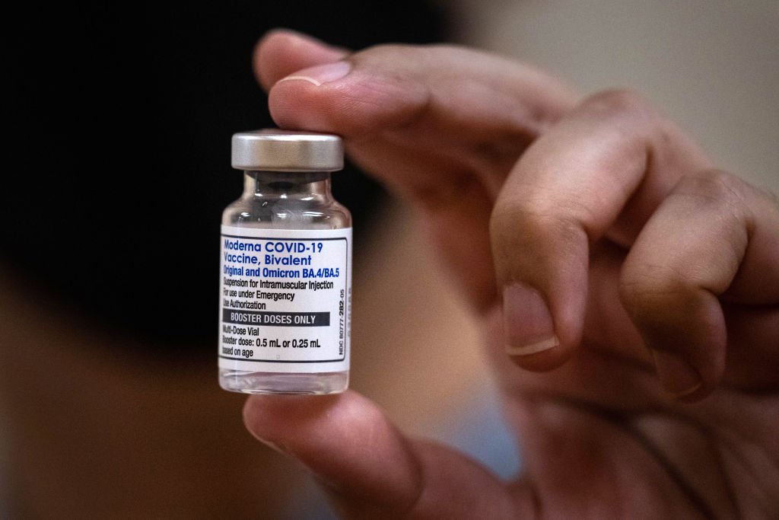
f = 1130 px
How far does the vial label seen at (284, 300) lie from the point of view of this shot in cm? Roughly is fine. 20 centimeters
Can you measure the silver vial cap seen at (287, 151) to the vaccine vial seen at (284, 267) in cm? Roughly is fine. 2 centimeters
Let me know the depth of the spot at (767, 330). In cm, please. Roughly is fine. 20 centimeters
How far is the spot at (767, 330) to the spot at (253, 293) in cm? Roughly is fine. 9 centimeters
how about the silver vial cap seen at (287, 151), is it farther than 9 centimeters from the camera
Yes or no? Yes
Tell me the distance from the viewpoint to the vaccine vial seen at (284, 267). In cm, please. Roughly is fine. 20 centimeters
